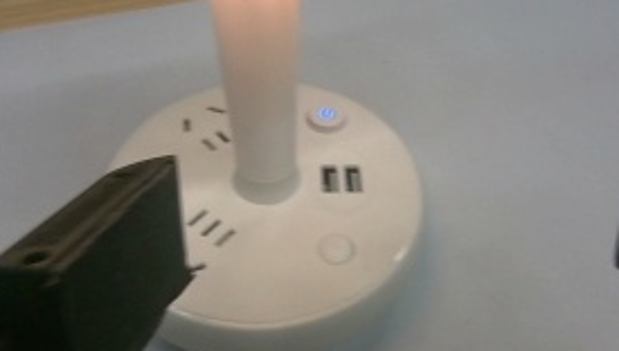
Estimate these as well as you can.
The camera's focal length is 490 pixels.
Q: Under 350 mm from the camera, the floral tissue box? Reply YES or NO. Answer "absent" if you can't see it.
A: absent
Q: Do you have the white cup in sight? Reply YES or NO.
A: NO
